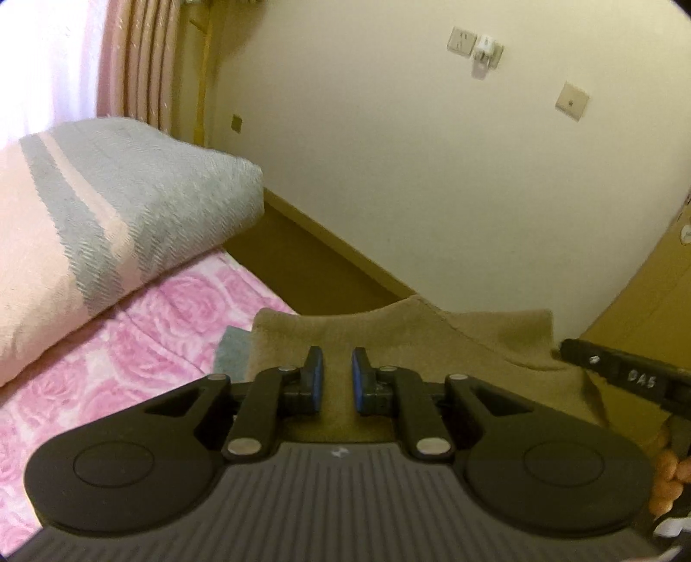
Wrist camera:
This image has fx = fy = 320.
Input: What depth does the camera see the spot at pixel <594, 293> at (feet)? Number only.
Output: 3.0
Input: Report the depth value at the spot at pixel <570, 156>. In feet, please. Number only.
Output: 2.6
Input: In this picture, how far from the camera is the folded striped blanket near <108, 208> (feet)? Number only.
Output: 1.2
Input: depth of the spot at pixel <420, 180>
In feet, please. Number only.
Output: 3.8
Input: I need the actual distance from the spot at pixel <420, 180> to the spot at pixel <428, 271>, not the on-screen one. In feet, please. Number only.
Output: 1.2
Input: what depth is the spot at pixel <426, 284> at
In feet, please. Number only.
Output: 4.4
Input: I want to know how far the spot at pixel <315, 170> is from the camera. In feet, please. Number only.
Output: 4.8
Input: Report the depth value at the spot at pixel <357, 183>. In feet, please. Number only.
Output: 4.4
